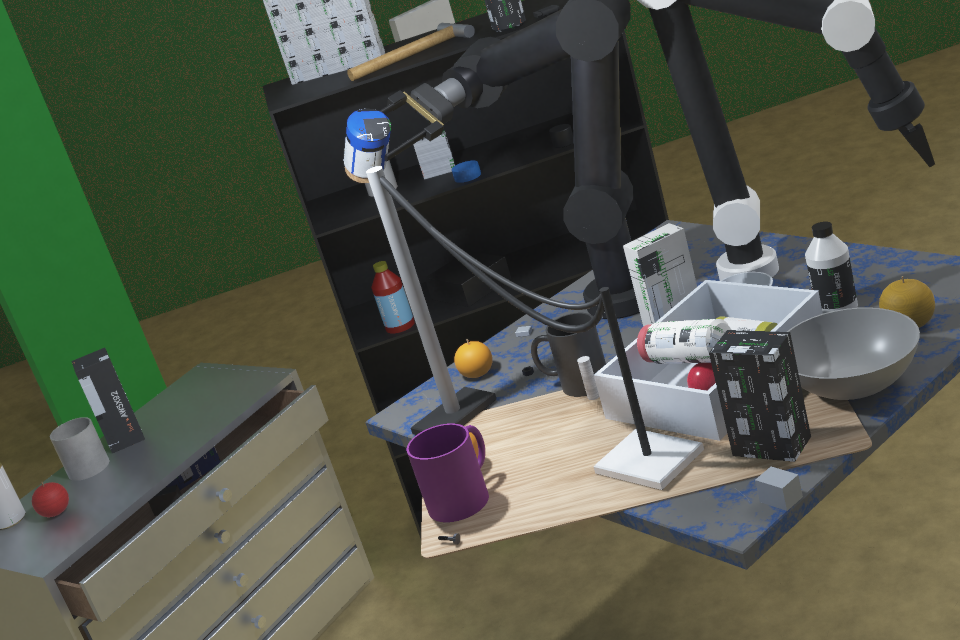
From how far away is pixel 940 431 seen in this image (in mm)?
3067

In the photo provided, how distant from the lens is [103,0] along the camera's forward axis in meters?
4.686

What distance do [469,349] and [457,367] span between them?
0.124 feet

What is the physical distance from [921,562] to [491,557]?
0.953 metres

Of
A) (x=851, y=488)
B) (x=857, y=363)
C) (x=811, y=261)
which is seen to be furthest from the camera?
(x=851, y=488)

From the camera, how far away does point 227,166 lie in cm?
498.5

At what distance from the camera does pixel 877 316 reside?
1.921m

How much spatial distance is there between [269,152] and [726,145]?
307.9cm

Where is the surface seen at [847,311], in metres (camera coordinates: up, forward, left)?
(0.012, 1.942, -0.528)

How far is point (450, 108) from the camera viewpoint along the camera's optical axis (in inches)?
93.24

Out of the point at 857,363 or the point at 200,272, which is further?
the point at 200,272

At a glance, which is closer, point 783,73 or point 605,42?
point 605,42

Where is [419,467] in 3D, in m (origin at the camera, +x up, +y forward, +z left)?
(-0.199, 1.828, 0.082)

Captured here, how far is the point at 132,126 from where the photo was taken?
486.3 centimetres

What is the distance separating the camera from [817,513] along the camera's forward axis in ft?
9.584

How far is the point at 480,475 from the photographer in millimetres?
1862

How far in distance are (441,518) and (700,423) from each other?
379mm
